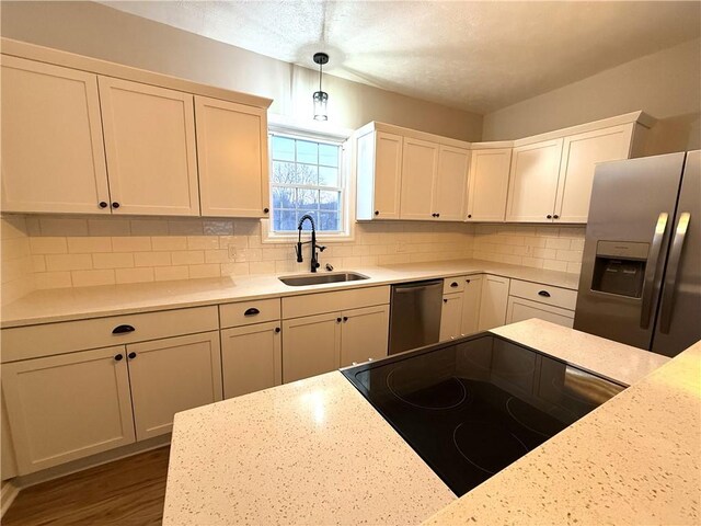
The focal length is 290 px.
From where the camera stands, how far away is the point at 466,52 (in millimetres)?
2184

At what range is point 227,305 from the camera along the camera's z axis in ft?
5.72

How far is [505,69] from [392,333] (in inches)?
94.8

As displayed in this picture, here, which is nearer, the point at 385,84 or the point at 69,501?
the point at 69,501

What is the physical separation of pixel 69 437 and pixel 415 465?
188 cm

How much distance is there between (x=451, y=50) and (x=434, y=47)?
15 cm

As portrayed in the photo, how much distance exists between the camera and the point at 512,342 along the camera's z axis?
46.5 inches

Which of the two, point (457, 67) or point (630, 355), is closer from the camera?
point (630, 355)

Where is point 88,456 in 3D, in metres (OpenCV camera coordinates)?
(-1.44, 1.06, 1.59)

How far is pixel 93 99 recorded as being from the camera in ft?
5.09

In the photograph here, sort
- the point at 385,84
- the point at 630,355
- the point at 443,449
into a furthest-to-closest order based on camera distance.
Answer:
the point at 385,84 → the point at 630,355 → the point at 443,449

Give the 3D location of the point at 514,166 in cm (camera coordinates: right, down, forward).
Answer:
(164, -97, 291)

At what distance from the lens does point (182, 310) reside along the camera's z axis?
1.63m

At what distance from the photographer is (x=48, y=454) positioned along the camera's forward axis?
1.46 meters

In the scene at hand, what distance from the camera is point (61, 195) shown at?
1.55m

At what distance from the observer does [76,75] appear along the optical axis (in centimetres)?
150

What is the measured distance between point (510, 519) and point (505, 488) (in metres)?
0.05

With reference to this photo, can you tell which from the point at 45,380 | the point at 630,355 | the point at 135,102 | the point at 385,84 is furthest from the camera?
the point at 385,84

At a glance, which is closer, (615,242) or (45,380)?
(45,380)

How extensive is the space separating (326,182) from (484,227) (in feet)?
6.76

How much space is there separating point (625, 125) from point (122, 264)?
3.76 metres

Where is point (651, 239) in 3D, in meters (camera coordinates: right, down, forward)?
(1.81, -0.14, 1.75)

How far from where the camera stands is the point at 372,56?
2.25m
